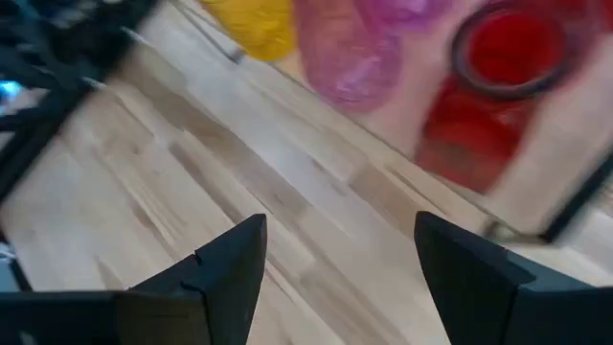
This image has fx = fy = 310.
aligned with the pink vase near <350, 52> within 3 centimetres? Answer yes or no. No
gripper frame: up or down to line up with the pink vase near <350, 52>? up
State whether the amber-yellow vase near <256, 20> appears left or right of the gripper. left
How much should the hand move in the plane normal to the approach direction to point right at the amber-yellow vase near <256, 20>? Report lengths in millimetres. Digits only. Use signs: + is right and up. (-54, 82)
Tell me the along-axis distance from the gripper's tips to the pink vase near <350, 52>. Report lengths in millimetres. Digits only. 105
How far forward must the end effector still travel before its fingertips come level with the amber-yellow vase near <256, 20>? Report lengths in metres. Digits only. 0.165
